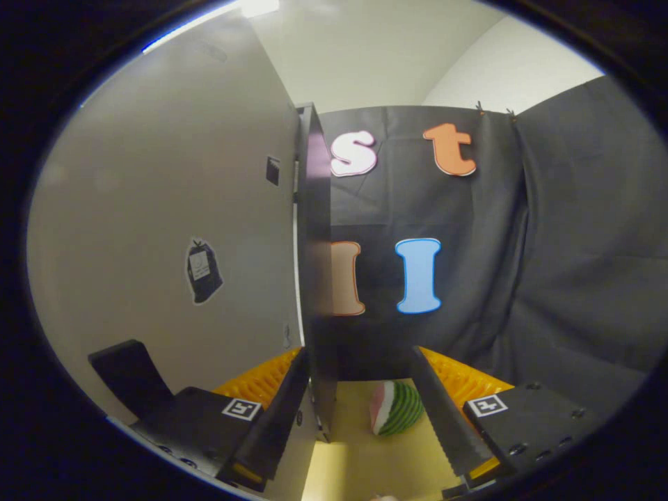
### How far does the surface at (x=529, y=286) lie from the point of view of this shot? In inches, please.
Close to 22.7 inches.

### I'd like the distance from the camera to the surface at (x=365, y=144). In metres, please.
Roughly 0.824 metres.

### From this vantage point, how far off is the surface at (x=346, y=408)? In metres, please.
About 0.612 metres.

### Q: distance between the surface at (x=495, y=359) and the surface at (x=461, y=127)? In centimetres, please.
They're about 113.3 centimetres apart.

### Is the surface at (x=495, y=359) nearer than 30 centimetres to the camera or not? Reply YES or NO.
NO

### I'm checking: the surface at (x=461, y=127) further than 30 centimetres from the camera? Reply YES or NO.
YES

